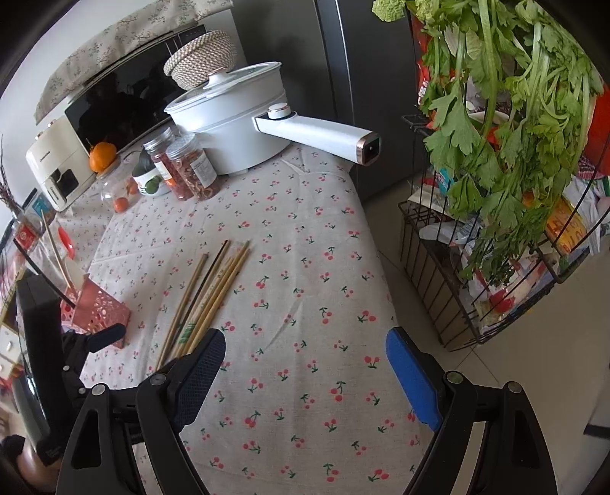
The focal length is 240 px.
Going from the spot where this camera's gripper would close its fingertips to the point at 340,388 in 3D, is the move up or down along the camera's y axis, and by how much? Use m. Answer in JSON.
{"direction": "down", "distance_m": 0.069}

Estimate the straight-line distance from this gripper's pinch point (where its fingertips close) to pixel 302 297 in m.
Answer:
0.12

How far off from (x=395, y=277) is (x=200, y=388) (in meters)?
0.56

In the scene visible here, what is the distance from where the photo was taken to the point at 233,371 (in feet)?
0.71

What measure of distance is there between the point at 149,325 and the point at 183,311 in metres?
0.07

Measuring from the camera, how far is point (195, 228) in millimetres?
351

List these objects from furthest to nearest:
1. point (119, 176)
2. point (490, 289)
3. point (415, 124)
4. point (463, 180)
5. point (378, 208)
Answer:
1. point (378, 208)
2. point (119, 176)
3. point (415, 124)
4. point (490, 289)
5. point (463, 180)

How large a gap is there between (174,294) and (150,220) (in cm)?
22.2

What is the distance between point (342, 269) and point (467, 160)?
174 millimetres

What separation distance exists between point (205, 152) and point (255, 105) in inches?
4.68

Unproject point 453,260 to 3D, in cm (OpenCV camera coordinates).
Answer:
(23.2, -1.3, 32.3)

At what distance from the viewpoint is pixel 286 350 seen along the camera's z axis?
219mm

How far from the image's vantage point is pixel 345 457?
148mm

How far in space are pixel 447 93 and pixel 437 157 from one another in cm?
4.1

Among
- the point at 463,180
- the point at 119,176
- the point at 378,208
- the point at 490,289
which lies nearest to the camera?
the point at 463,180

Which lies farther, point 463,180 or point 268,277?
point 268,277

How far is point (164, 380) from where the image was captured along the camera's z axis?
0.07 meters

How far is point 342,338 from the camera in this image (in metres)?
0.21

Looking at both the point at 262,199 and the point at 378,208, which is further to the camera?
the point at 378,208

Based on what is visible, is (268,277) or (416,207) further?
(416,207)

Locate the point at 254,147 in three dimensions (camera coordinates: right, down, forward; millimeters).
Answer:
(-91, -209, 363)

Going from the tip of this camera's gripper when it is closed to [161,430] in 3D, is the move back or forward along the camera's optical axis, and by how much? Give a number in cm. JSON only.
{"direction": "back", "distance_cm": 8.4}

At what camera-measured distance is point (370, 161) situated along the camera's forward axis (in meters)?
0.25

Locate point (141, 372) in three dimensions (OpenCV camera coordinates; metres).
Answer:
(-0.214, 0.135, 0.227)

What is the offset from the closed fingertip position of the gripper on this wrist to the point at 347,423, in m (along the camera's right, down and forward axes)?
(0.033, 0.096, 0.037)

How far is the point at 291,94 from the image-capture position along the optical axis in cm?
48.1

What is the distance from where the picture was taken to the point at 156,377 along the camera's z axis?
0.07 metres
